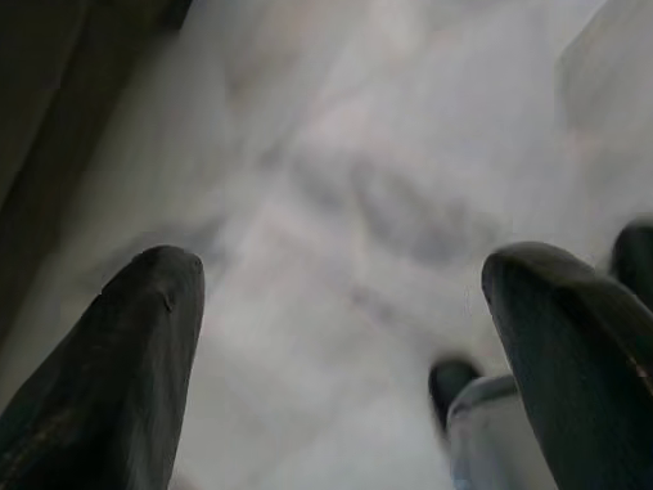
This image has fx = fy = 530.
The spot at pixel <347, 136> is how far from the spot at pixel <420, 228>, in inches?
approx. 5.7 inches
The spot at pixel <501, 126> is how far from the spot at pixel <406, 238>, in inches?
approx. 6.8 inches
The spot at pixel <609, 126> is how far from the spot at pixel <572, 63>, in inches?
approx. 3.3 inches
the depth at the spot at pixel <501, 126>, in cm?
approx. 61.5 centimeters
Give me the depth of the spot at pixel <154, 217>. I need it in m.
approx. 0.747 meters
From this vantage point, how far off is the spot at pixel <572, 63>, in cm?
approx. 59.9 centimeters
